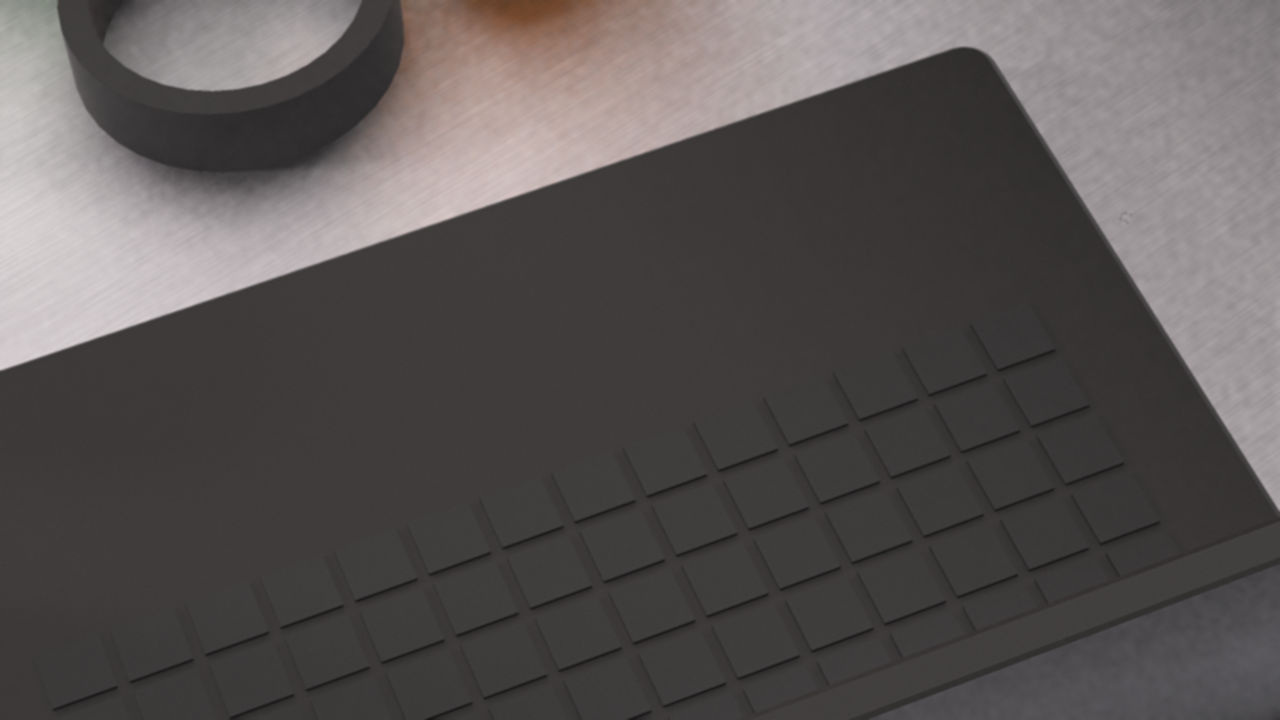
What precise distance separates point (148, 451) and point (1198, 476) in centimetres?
26.0

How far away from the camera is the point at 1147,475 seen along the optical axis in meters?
0.849

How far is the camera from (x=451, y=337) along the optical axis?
88.4 centimetres

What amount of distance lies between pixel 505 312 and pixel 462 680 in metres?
0.111

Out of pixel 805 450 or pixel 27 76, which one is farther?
pixel 27 76

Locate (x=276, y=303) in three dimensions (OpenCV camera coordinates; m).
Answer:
(-0.094, -0.015, 0.893)

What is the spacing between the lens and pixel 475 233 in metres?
0.904

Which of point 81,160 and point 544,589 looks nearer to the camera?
point 544,589

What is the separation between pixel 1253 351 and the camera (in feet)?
2.905

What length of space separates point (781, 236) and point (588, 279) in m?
0.051

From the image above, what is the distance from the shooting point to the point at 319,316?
0.890 meters

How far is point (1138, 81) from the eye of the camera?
0.941 meters

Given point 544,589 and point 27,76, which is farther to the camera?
point 27,76

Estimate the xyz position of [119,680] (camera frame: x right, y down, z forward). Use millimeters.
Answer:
(-124, 76, 827)

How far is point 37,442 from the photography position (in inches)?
34.25

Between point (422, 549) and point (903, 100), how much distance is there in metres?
0.187

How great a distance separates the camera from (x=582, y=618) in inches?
32.70

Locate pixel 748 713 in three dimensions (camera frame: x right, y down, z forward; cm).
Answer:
(2.5, 8.3, 81.4)

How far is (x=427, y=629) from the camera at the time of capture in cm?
83.1

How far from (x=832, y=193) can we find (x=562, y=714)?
171 mm

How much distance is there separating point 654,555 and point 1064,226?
146mm
